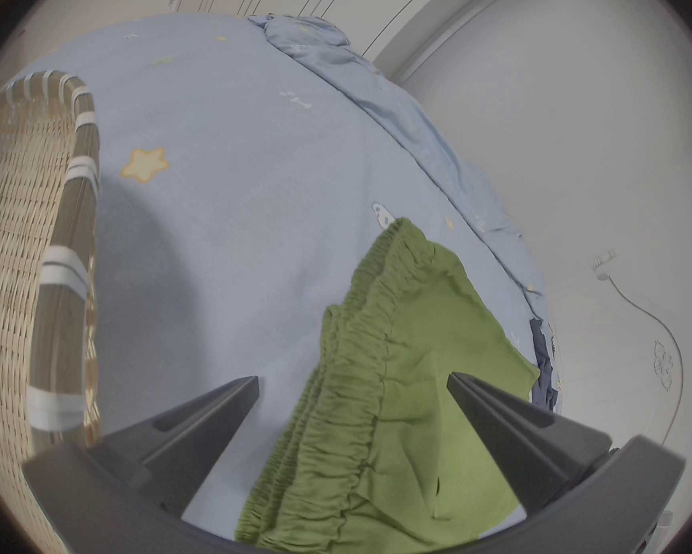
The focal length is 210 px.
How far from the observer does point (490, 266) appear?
0.427 meters

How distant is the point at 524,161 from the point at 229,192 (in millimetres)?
1652

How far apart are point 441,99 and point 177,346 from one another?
157.4 centimetres

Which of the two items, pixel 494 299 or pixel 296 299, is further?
pixel 494 299

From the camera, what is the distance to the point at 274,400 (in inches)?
3.85

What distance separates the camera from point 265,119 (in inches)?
7.18

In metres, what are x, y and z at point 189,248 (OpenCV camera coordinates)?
(-0.092, -0.017, 0.102)

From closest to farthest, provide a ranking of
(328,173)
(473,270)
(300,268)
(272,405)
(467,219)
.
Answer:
1. (272,405)
2. (300,268)
3. (328,173)
4. (473,270)
5. (467,219)

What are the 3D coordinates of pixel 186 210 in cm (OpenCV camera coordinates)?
(-10.1, -4.2, 10.8)

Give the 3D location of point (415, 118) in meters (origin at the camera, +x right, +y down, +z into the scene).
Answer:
(0.169, -0.397, 0.418)

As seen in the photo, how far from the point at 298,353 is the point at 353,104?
1.562 ft

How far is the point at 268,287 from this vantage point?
0.123m

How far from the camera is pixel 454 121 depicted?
1.015 m

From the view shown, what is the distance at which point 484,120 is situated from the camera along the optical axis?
0.924 m

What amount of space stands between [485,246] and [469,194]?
0.461 feet

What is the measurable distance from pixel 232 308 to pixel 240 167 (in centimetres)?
11.4

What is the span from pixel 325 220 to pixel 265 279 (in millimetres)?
77

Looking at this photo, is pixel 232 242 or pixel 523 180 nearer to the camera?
pixel 232 242

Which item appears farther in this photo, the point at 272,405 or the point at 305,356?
the point at 305,356

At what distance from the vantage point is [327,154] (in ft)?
0.710

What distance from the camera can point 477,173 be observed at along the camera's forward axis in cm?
57.3

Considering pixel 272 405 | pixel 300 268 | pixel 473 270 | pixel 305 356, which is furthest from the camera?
pixel 473 270

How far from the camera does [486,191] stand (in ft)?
1.779
